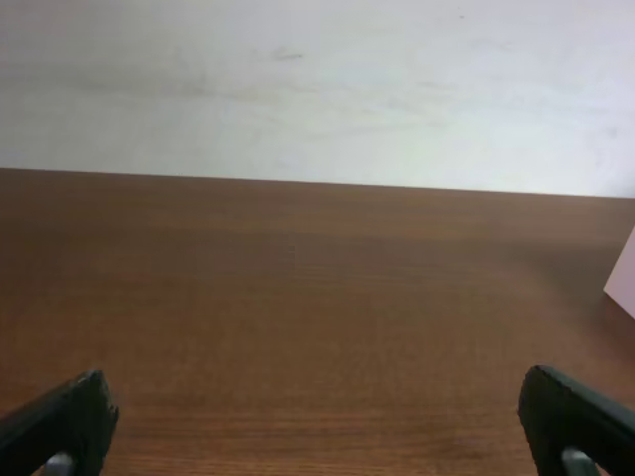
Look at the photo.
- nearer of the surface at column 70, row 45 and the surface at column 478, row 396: surface at column 478, row 396
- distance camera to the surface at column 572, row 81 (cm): 55
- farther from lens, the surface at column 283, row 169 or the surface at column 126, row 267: surface at column 283, row 169
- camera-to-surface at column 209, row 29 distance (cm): 53
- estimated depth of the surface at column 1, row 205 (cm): 53
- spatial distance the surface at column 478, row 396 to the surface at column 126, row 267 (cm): 34
